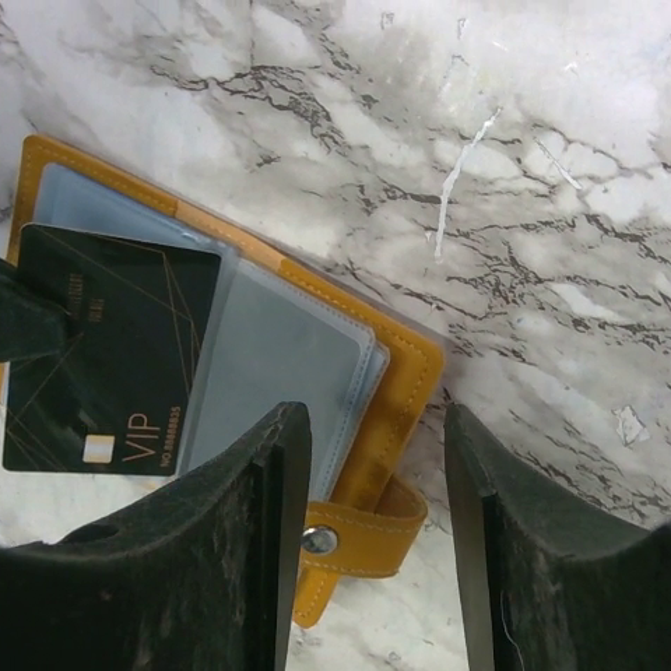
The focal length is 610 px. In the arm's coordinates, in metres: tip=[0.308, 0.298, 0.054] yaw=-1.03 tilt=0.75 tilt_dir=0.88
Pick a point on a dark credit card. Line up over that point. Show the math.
Dark credit card: at (98, 397)
Where the gripper would land: (409, 385)
Error right in the image ≈ -0.096 m
Error up in the image ≈ -0.006 m
Image right, in the arm's axes = (cos(yaw), sin(yaw)) = (cos(-1.03), sin(-1.03)) = (0.515, -0.857)
Image up, in the arm's axes = (-sin(yaw), cos(yaw)) = (0.857, 0.515)
Move = error right × image right + error up × image up = -0.096 × (0.515, -0.857) + (-0.006) × (0.857, 0.515) = (-0.055, 0.079) m
Target = tip + move = (0.308, 0.298) + (-0.055, 0.079) = (0.253, 0.377) m
Distance to move = √((-0.055)² + 0.079²) = 0.096 m
Lined up already (within 0.02 m)? 0.096 ≥ 0.02, so no
